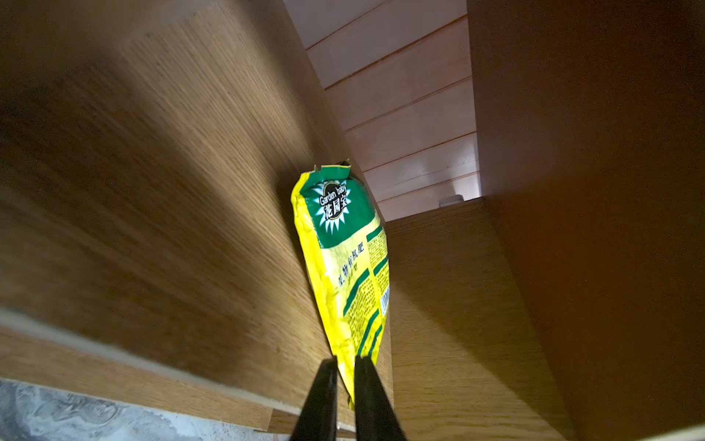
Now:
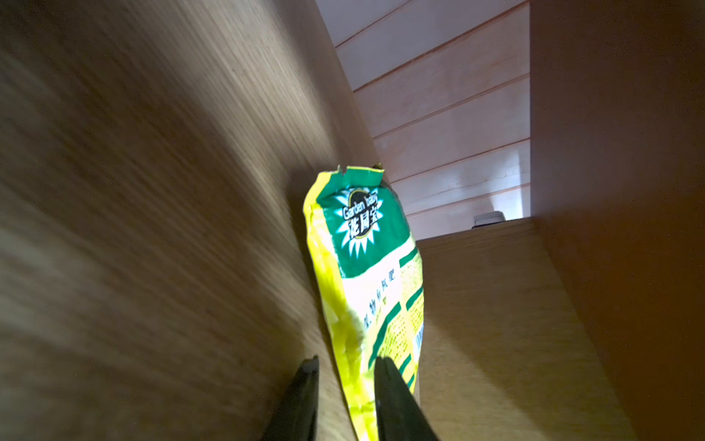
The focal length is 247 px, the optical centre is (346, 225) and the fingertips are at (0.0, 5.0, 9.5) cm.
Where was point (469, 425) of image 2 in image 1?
[429, 366]
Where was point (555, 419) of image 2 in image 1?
[491, 353]
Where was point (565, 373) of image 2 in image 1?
[501, 318]
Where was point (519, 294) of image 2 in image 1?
[470, 262]
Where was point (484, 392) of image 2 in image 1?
[440, 340]
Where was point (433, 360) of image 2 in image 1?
[402, 320]
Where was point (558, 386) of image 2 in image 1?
[495, 329]
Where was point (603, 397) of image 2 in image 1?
[526, 332]
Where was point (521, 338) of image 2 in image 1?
[471, 296]
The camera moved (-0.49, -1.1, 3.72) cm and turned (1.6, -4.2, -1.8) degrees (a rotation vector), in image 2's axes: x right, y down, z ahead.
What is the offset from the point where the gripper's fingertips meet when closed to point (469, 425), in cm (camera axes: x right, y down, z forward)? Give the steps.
Match in image 1: (429, 366)
Lens distortion: small
Corrected for the turn = (429, 366) rotated by (-1.6, 4.2, 1.8) degrees = (446, 382)
Disparity in y = 382 - 425 = -43 px
Pixels from centre = 382 - 225 = 157 px
Depth = (focal length * move down - pixels from centre * move ahead) / disparity = (247 * (-1.1) - 157 * 3.72) / (-43) = (-271.7 - 584.04) / (-43) = -855.74 / (-43) = 19.9 cm
Right of the camera: about 10.0 cm
Down from the camera: about 15.1 cm
Offset = (right, down, depth) - fingertips = (10.0, 15.1, 19.9) - (0.0, 5.0, 9.5) = (10.0, 10.1, 10.4) cm
If I closed now, would that point be between the fingertips? no
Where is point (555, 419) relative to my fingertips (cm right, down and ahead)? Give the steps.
Match in image 1: (491, 353)
Lens distortion: small
Corrected for the turn = (491, 353) rotated by (-1.6, 4.2, 1.8) degrees = (515, 373)
Disparity in y = 373 - 419 = -46 px
Pixels from centre = 373 - 225 = 148 px
Depth = (focal length * move down - pixels from centre * move ahead) / disparity = (247 * (-1.1) - 148 * 3.72) / (-46) = (-271.7 - 550.56) / (-46) = -822.26 / (-46) = 17.9 cm
Right of the camera: about 15.2 cm
Down from the camera: about 13.2 cm
Offset = (right, down, depth) - fingertips = (15.2, 13.2, 17.9) - (0.0, 5.0, 9.5) = (15.2, 8.2, 8.4) cm
If I closed now, would that point be between the fingertips? no
